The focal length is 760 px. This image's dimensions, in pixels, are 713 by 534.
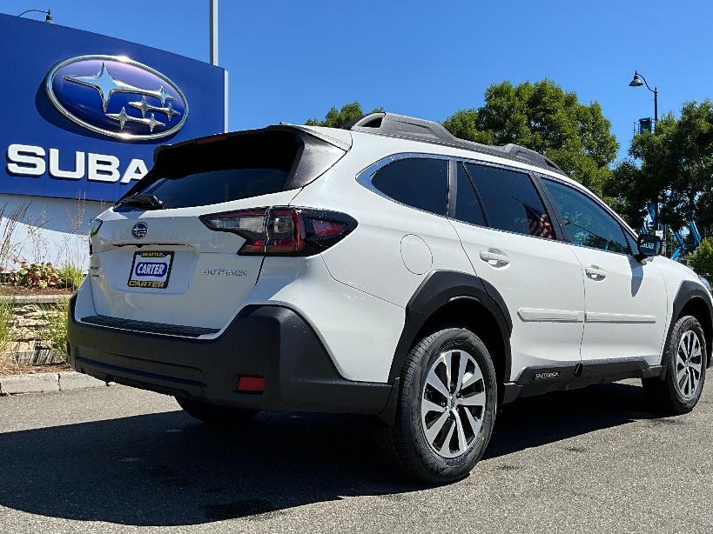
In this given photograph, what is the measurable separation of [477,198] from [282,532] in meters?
2.16

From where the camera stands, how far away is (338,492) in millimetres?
3754

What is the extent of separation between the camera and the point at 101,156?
1296 cm

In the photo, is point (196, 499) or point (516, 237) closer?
point (196, 499)

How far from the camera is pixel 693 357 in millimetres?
6112

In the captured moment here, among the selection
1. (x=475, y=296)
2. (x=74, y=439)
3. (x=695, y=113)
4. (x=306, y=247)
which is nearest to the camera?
(x=306, y=247)

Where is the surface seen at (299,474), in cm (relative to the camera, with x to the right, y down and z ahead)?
(-30, 111, 406)

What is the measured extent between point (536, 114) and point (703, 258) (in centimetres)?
970

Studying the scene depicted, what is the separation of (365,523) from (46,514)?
1.40m

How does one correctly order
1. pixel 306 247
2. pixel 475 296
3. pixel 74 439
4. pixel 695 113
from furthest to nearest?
pixel 695 113 → pixel 74 439 → pixel 475 296 → pixel 306 247

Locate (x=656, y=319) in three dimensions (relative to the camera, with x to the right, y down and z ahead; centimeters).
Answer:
(222, 39, 560)

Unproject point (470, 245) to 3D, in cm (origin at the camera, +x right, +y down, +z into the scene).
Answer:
(61, -11, 404)

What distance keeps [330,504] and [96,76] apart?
37.3 feet

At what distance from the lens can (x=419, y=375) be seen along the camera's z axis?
3.66 meters

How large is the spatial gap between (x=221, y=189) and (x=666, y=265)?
3.83m

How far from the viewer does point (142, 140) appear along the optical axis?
13.5m

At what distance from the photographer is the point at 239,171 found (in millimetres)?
3789

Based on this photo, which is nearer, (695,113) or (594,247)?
(594,247)

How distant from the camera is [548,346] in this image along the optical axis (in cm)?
450

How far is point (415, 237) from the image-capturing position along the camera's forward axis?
377cm

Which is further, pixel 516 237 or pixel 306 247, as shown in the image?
pixel 516 237

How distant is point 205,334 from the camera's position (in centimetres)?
343

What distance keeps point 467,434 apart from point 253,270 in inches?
58.5
